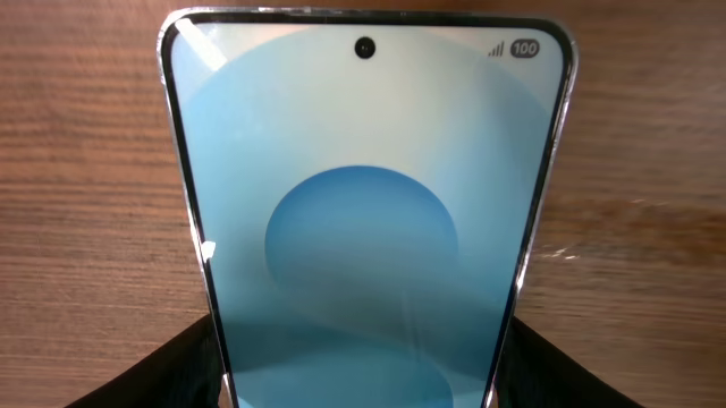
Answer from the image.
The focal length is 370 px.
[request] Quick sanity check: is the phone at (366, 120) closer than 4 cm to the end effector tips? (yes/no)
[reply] no
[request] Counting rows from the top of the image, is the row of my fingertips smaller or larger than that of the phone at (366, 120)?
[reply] larger
